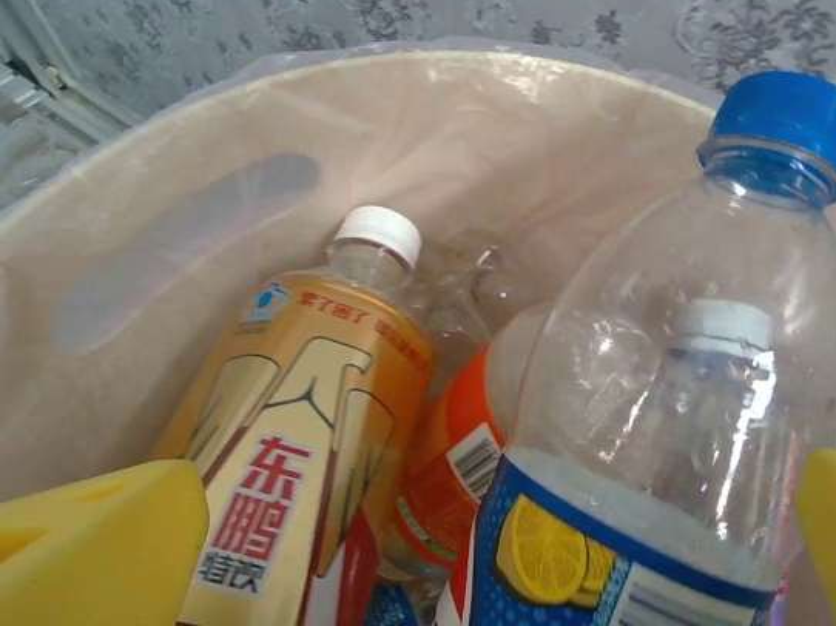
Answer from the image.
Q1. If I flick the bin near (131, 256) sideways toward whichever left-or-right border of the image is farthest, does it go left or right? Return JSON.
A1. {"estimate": "right"}

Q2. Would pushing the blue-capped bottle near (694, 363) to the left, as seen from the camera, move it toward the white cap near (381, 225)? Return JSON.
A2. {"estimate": "yes"}

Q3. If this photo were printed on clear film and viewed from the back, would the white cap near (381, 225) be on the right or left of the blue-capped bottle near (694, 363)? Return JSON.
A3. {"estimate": "right"}

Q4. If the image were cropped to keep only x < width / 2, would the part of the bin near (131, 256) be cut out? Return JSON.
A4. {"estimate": "no"}

